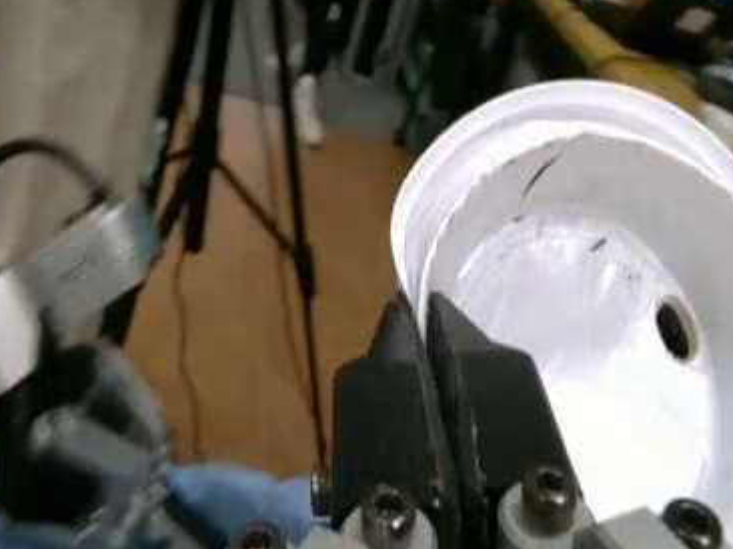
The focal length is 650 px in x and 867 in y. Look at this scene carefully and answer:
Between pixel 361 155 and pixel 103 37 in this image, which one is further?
pixel 361 155

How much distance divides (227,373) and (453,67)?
1.016 meters

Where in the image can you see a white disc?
(619,287)

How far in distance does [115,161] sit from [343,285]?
121.8 cm

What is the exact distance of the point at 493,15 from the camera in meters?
1.943

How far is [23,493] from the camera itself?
24.5cm

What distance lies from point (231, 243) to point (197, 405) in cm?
54.1

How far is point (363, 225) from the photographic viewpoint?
2.213 metres

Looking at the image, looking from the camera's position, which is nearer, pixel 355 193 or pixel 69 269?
pixel 69 269

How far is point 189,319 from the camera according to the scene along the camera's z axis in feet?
5.474

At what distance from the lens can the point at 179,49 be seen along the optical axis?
804 mm

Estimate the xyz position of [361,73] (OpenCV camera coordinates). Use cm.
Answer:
(-2.3, -65.1, 286.0)

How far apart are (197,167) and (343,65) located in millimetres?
1974

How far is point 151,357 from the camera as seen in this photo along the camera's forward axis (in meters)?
1.523

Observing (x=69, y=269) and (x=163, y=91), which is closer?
(x=69, y=269)

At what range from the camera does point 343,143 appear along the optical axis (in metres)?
2.559

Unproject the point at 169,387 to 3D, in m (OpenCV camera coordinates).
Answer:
(-0.458, 0.197, 1.486)

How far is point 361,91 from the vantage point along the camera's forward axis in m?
2.863
